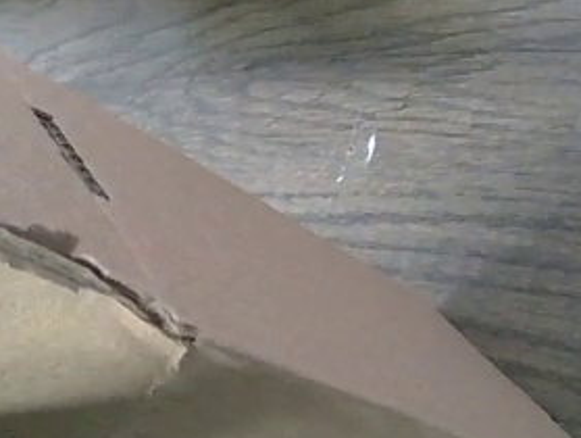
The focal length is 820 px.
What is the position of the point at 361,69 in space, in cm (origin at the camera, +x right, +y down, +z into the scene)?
(3.0, -6.4, 34.7)

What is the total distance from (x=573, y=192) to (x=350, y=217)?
87 millimetres

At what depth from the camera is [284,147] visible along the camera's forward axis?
0.358 metres

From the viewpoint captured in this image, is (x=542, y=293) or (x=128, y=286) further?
(x=542, y=293)

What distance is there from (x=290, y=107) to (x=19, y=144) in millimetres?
255

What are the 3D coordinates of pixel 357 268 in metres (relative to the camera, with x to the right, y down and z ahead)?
(0.018, 0.014, 0.229)

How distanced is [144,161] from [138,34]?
32.0cm

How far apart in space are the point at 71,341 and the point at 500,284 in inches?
8.07

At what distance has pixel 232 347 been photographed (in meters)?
0.102

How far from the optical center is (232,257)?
143 millimetres

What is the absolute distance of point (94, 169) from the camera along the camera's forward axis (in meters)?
0.131

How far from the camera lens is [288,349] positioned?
11.7 centimetres

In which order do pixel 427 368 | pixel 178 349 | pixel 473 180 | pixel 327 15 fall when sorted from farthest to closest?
pixel 327 15
pixel 473 180
pixel 427 368
pixel 178 349

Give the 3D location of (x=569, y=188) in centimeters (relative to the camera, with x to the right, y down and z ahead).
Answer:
(9.1, -1.0, 26.9)

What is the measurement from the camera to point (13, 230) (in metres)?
0.086

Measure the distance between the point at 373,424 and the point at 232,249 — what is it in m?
0.042

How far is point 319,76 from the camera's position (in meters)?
0.361

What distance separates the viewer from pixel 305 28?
0.379 m

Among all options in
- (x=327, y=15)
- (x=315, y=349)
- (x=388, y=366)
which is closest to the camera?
(x=315, y=349)

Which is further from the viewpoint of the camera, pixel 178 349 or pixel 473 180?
pixel 473 180

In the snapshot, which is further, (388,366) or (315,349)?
(388,366)

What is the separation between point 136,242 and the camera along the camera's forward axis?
11.2 centimetres

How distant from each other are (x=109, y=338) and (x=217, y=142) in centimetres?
30.0
